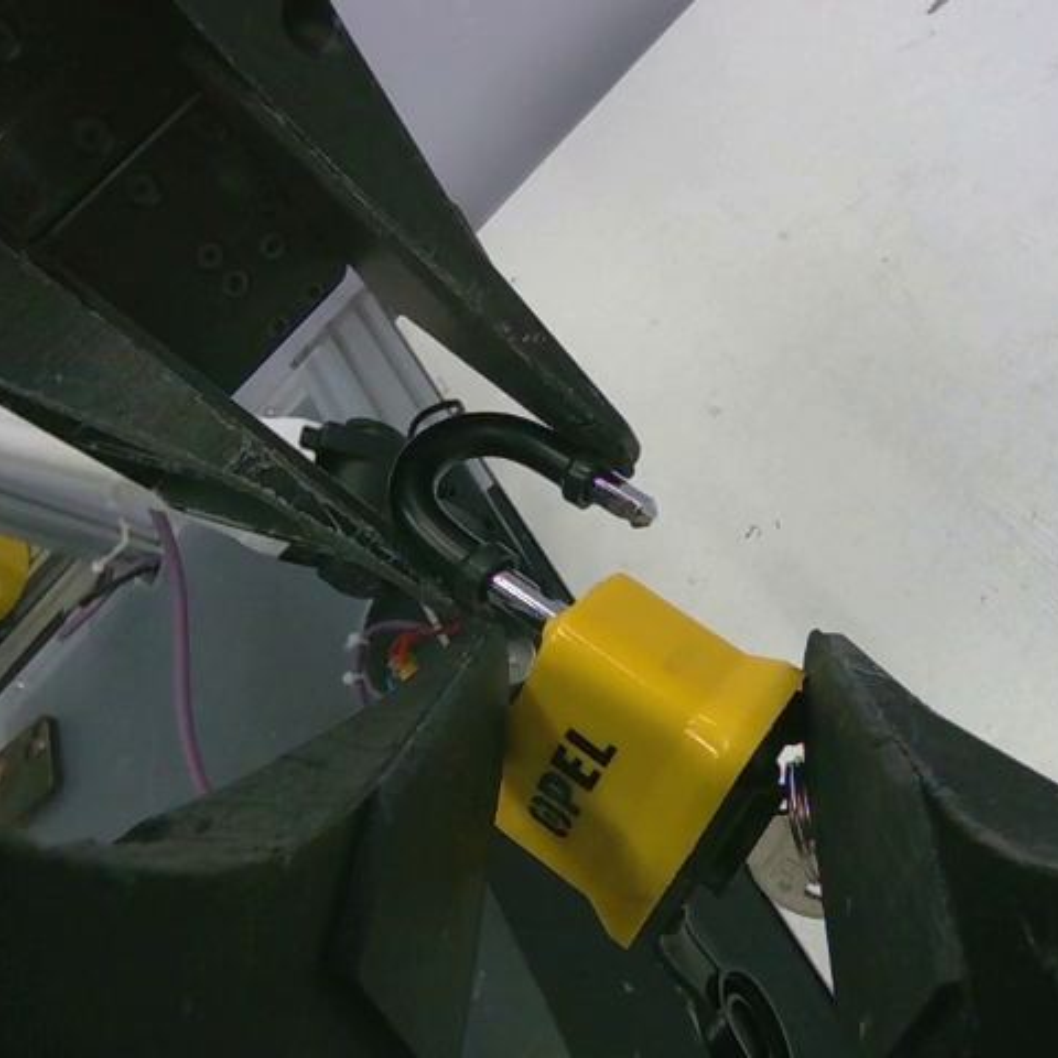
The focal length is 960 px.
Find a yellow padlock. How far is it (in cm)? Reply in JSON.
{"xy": [629, 752], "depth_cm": 13.2}
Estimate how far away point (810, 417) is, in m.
0.54
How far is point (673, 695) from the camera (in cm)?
13.0
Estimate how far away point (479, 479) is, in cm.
65.0
